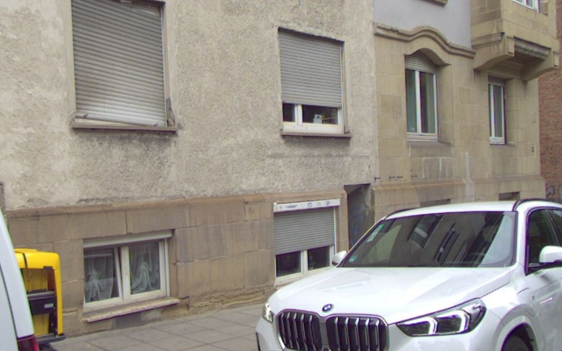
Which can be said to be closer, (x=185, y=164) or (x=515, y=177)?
(x=185, y=164)

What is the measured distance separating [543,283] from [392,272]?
1.06 metres

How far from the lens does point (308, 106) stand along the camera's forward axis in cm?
1214

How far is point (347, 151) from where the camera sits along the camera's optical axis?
10.9m

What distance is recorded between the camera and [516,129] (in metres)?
17.3

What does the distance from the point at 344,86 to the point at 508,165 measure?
24.0 ft

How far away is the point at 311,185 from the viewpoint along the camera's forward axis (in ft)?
32.8

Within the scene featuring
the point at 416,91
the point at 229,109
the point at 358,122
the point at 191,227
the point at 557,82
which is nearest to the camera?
the point at 191,227

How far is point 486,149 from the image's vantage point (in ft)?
51.0

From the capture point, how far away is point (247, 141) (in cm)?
889

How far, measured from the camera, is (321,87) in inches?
415

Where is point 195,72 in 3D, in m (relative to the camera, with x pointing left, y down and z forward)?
(1.21, -1.41, 8.10)

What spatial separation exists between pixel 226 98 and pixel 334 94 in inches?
114

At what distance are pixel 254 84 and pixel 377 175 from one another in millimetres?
3726

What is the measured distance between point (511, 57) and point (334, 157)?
8352 mm

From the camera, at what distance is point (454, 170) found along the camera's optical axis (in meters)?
14.2

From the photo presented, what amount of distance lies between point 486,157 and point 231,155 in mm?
8964

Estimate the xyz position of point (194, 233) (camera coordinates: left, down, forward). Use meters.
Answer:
(1.19, 0.78, 7.89)

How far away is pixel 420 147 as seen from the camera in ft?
42.5

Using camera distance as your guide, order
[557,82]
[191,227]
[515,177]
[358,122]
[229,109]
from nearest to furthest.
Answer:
[191,227] < [229,109] < [358,122] < [515,177] < [557,82]

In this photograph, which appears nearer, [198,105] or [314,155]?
[198,105]

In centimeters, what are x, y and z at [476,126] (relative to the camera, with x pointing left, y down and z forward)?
(-461, -112, 1512)

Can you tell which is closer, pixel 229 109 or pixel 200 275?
pixel 200 275
